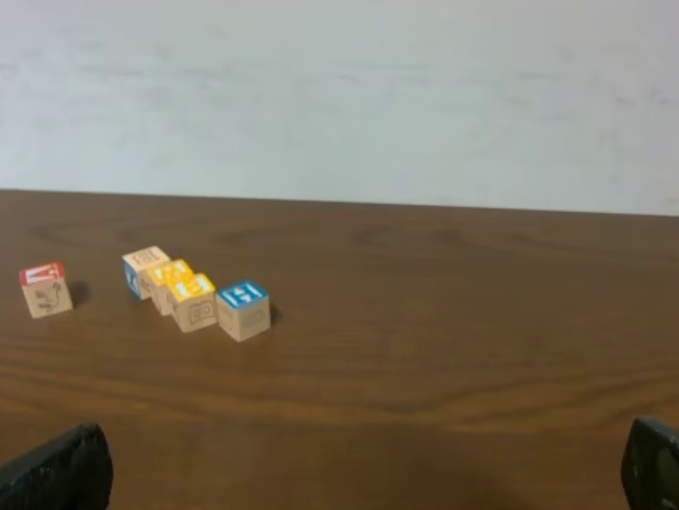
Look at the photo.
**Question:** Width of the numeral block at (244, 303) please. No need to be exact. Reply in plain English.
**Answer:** The real-world width of the numeral block at (244, 303) is close to 4 centimeters.

